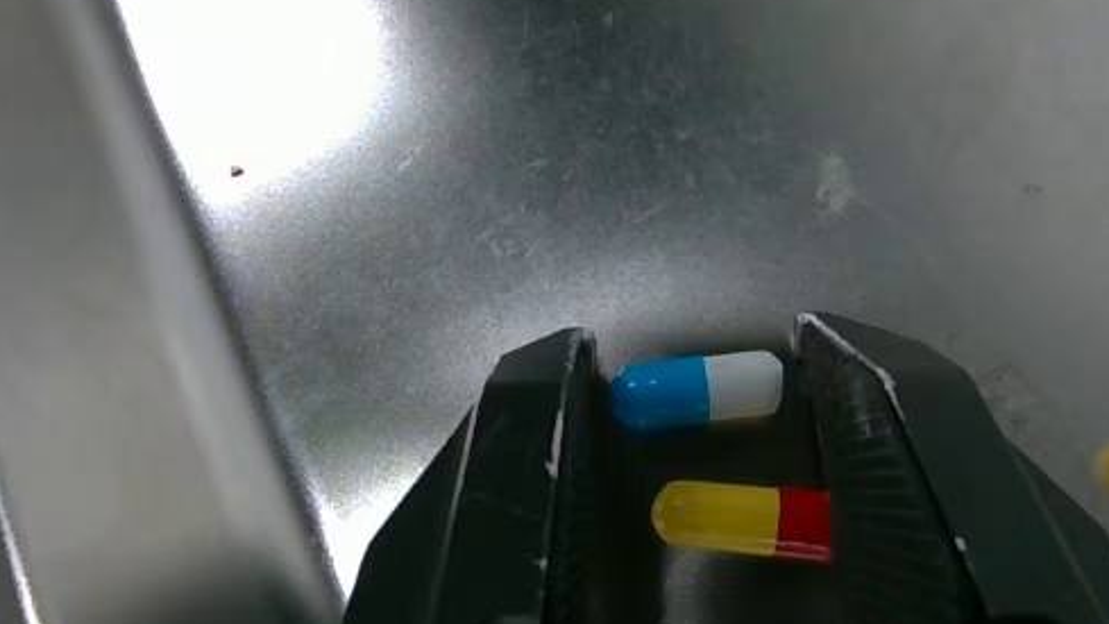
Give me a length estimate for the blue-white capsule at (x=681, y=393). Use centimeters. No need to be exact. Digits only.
2

